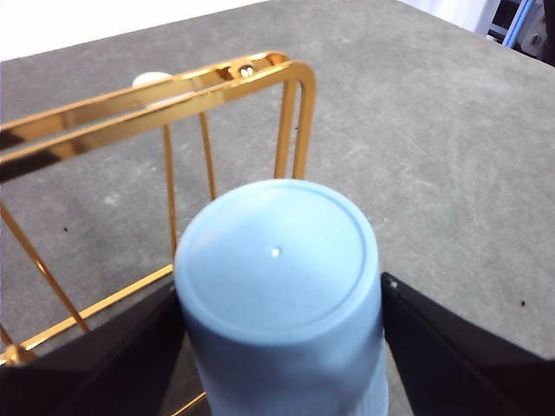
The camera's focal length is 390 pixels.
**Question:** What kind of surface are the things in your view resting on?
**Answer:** They are on a plain, dark grey surface with a few small specks on it.

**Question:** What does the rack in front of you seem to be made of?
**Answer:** Gold-coloured metal wire

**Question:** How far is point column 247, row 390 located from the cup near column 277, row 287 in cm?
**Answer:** 2.7

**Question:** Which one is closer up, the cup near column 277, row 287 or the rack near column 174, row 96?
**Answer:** cup

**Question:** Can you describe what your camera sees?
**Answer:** A light blue, rounded object that looks like an upside-down cup is close to the camera, with dark gripper fingers on either side of it. Behind it and to the left is a gold wire rack, with a small whitish object partly visible beyond its top rail. Everything is set against a dark grey surface.

